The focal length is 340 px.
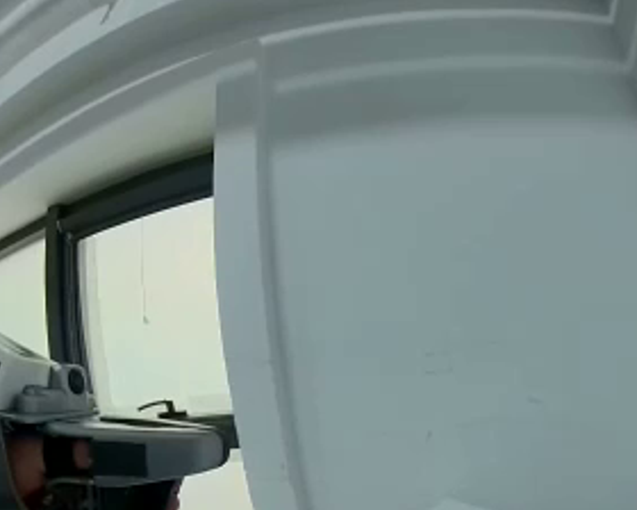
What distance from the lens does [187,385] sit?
1.120m

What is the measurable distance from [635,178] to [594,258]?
241 millimetres

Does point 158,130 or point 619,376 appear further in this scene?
point 158,130

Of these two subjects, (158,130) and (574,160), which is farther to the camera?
(158,130)

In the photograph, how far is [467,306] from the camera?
65.1 centimetres

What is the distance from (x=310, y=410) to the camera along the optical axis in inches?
27.57

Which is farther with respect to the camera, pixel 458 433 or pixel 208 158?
pixel 208 158

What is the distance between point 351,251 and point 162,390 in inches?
34.00

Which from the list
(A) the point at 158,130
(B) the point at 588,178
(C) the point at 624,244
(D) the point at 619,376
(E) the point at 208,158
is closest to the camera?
(D) the point at 619,376

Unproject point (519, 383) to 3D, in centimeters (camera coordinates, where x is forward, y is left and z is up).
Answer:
(57.8, -40.1, -25.0)

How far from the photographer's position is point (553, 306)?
59.4 cm

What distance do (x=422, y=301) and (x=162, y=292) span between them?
894 millimetres

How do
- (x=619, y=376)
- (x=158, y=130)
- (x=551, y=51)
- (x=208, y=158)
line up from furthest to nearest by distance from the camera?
(x=208, y=158), (x=158, y=130), (x=551, y=51), (x=619, y=376)

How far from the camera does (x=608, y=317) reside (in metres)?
0.548

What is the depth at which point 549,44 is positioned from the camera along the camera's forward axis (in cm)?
74.7

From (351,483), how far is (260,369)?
1.033 feet

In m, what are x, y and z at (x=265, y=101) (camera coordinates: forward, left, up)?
(0.882, 0.139, 0.373)

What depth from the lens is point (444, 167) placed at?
736mm

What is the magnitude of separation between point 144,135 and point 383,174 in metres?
0.754

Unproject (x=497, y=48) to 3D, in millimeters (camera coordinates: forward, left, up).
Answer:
(780, -403, 550)

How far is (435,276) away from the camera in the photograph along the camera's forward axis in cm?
68.5

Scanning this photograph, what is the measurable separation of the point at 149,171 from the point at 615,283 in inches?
56.52

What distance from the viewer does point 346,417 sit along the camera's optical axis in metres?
0.673
